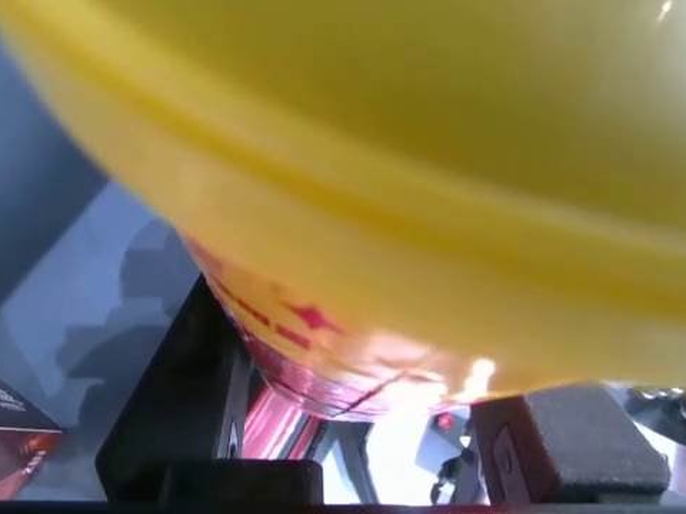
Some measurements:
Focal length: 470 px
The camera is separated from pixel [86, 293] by twenty-two centimetres.
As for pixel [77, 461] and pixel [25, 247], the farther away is pixel [25, 247].
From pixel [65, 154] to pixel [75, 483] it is sixteen centimetres.
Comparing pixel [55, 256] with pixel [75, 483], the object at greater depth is pixel [55, 256].
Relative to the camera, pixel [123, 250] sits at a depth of twenty-three centimetres.
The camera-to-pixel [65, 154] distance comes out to twenty-four centimetres.
